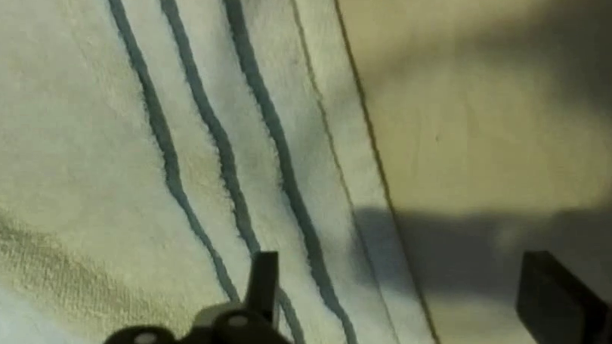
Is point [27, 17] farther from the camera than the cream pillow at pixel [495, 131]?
yes
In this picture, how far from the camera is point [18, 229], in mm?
approximately 285mm
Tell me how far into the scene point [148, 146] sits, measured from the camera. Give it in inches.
approximately 9.7in
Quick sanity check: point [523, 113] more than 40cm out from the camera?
no
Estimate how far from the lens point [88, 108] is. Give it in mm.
approximately 250mm
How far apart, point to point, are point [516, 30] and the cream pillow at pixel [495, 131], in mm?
approximately 37mm
